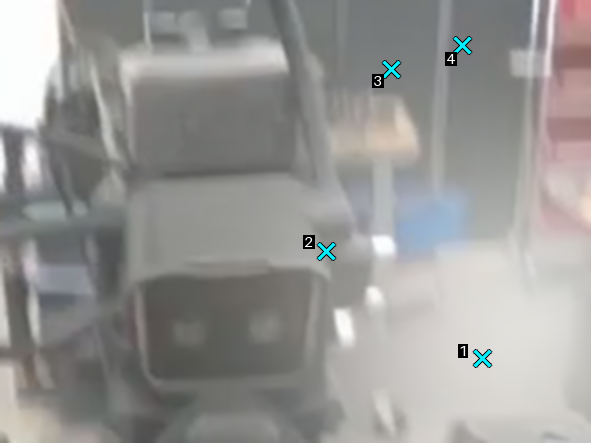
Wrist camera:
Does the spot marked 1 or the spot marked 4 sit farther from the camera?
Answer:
the spot marked 4
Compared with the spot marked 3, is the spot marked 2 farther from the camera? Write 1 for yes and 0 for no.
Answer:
0
